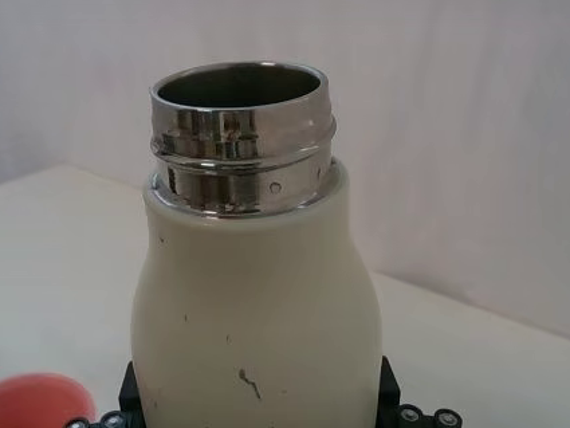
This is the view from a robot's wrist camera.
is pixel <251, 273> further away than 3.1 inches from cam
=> Yep
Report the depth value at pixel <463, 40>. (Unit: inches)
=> It's roughly 16.3 inches from the lens.
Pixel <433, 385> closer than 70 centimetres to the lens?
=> Yep
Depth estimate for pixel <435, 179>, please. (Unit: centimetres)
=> The camera is 46.8 centimetres from pixel <435, 179>.
